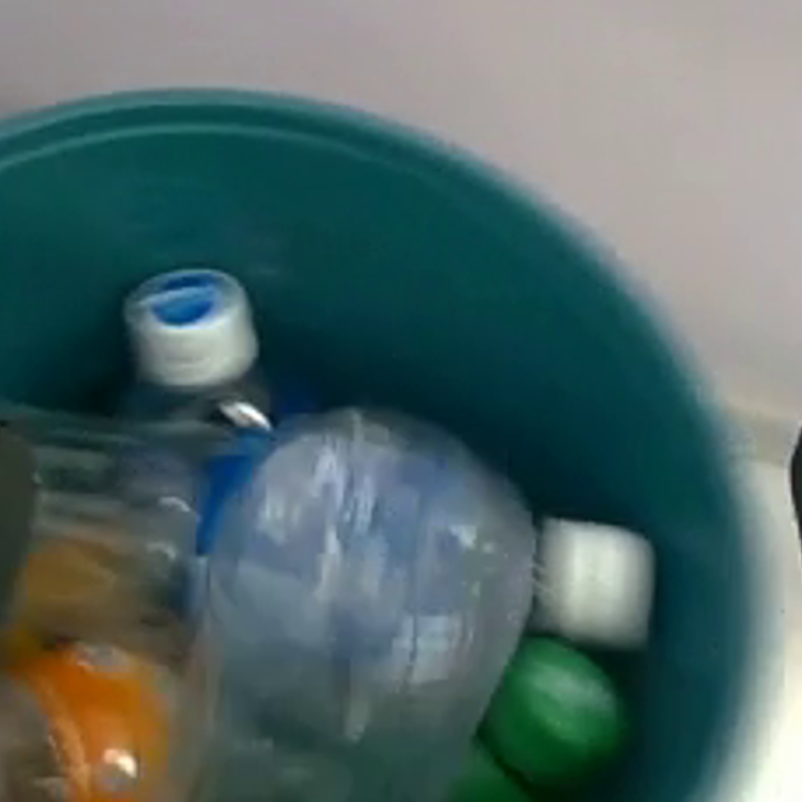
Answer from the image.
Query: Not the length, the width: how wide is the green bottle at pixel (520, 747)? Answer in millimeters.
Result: 36mm
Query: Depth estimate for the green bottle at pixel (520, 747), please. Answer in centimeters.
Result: 36cm
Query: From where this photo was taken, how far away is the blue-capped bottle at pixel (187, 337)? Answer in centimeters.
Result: 41cm
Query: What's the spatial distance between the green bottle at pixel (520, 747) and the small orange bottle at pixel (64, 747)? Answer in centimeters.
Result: 12cm
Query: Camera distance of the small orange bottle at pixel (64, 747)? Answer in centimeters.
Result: 35cm
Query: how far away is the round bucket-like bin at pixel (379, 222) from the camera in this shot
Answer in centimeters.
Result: 40cm
